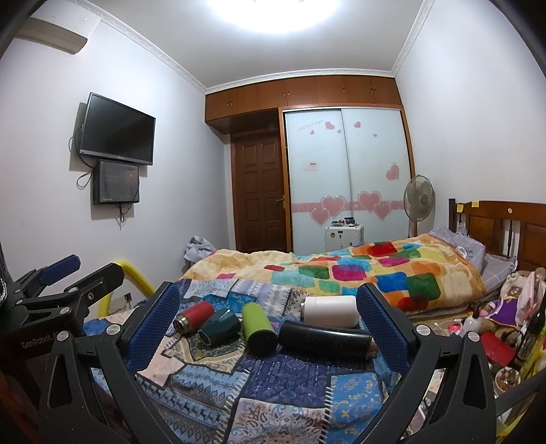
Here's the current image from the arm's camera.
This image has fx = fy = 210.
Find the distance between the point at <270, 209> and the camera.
3.060 metres
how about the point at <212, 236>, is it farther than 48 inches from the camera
yes
